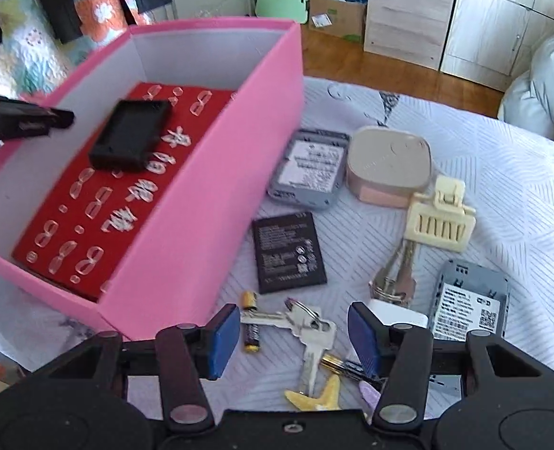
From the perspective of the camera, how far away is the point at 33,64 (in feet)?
2.167

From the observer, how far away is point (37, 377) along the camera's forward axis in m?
0.060

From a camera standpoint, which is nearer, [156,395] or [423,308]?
[156,395]

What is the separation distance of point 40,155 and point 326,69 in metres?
1.704

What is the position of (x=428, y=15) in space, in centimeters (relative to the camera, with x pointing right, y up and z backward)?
(76.7, 109.1, -147.6)

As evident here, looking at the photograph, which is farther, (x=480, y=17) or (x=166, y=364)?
(x=480, y=17)

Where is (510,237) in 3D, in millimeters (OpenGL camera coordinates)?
(196, -10, -252)

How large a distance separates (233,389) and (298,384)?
0.136 feet

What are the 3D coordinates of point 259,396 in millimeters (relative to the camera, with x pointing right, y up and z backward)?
(-12, -106, -201)

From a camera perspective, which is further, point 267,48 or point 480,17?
point 480,17

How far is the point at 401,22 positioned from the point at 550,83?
3.935ft

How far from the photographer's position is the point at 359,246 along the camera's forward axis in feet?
0.858

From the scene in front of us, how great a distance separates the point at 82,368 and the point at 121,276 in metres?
0.068

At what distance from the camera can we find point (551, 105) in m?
0.643

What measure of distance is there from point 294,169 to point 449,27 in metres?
1.749

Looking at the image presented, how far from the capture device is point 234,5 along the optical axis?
6.475 feet

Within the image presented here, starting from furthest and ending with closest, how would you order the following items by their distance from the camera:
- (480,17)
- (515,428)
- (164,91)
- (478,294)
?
(480,17) > (164,91) > (478,294) > (515,428)

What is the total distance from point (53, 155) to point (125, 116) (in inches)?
3.42

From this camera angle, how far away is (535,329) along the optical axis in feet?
0.649

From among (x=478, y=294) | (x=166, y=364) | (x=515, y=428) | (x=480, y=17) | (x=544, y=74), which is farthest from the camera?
(x=480, y=17)

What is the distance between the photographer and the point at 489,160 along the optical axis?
306 millimetres

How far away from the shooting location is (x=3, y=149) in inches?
8.96

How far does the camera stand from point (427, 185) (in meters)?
0.261
